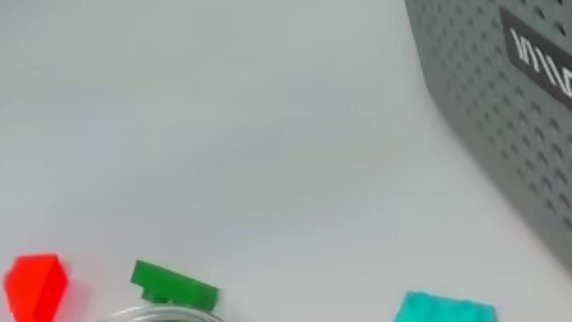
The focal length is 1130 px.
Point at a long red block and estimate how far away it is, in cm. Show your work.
Pixel: (36, 283)
Opposite edges: (8, 296), (60, 296)
Apparent span = 60 - 8 = 52 px
True span ~ 2.2 cm
Depth = focal length * true span / apparent span = 1130 * 2.2 / 52 = 47.8 cm
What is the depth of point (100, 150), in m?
0.55
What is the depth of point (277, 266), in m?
0.45
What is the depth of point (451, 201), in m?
0.45
